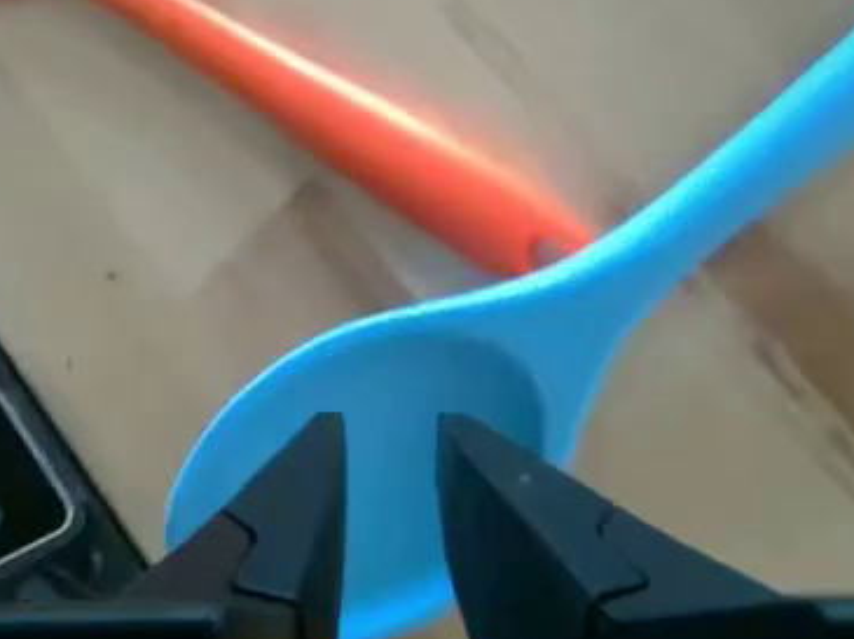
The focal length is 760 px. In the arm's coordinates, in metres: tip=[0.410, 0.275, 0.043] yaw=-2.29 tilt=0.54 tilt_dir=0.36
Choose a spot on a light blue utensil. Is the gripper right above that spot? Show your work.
Light blue utensil: pixel (492, 354)
Going straight down, the gripper lands at: (487, 381)
Offset right in the image ≈ 0.008 m
Offset up in the image ≈ 0.010 m
Image right, in the arm's axes = (cos(yaw), sin(yaw)) = (cos(-2.29), sin(-2.29)) = (-0.659, -0.752)
Image up, in the arm's axes = (-sin(yaw), cos(yaw)) = (0.752, -0.659)
Move = offset right × image right + offset up × image up = 0.008 × (-0.659, -0.752) + 0.010 × (0.752, -0.659) = (0.002, -0.013) m
Target = tip + move = (0.410, 0.275) + (0.002, -0.013) = (0.412, 0.262) m
Length of the move = √(0.002² + (-0.013)²) = 0.013 m
Lined up (within 0.02 m)? 0.013 < 0.02, so yes
